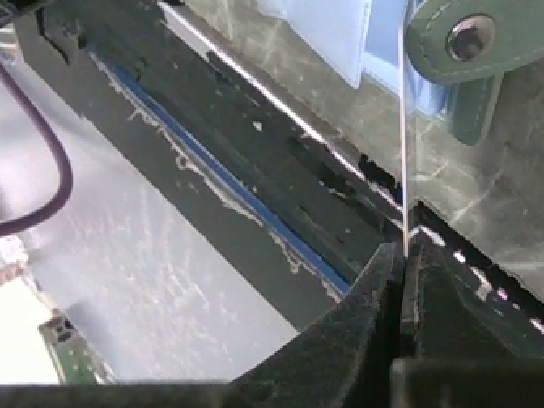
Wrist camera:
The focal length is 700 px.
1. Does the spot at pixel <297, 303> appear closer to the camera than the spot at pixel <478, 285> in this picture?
no
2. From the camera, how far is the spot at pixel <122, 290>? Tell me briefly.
That's 54.6 cm.
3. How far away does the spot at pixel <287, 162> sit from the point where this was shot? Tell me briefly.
The depth is 27.0 cm.
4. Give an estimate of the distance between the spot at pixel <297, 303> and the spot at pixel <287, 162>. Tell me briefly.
It comes to 7.1 cm.
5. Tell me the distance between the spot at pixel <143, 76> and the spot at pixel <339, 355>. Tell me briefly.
I get 26.9 cm.
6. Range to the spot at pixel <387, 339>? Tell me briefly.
Maybe 9.2 cm.
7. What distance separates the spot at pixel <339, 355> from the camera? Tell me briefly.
About 8.8 cm.
